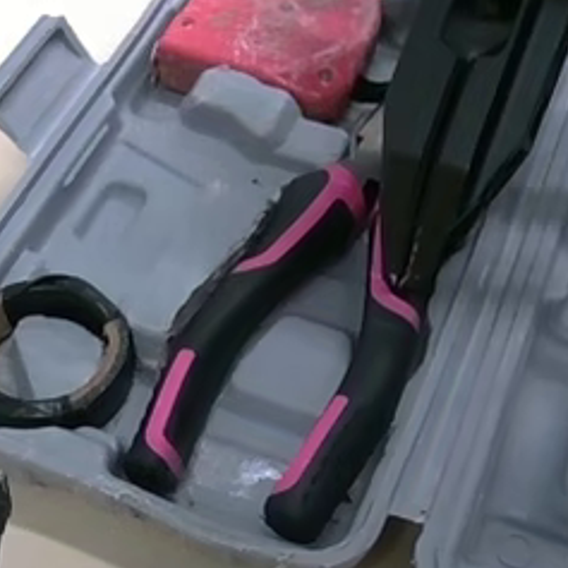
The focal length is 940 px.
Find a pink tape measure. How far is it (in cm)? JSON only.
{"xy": [274, 17], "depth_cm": 28.5}
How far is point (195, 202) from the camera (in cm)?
26.4
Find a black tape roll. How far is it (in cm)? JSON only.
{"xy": [46, 348], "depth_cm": 24.0}
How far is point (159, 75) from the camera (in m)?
0.287
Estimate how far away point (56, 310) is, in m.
0.243
